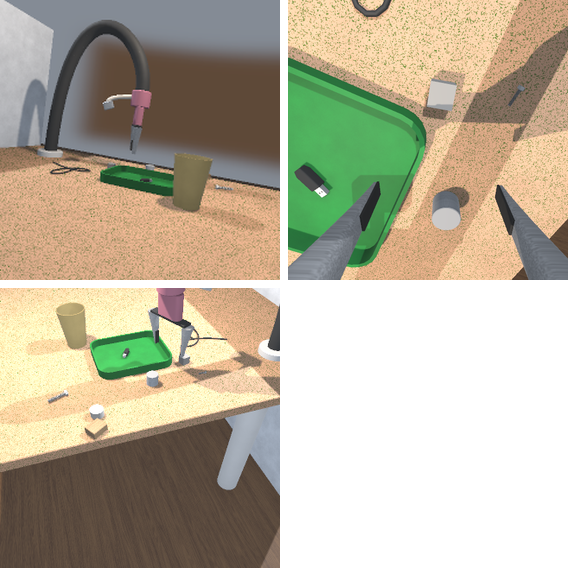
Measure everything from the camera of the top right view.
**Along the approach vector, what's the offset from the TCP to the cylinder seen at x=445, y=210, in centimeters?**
Something like 3.8 cm.

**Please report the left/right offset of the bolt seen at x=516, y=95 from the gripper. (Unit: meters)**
Around 0.073 m to the right.

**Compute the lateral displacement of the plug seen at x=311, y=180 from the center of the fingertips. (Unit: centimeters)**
That's 13.7 cm to the left.

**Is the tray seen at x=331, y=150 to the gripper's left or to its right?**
Going by the photo, left.

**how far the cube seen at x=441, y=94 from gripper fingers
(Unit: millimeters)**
It measures 79 mm.

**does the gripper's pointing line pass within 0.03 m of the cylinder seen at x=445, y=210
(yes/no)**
No

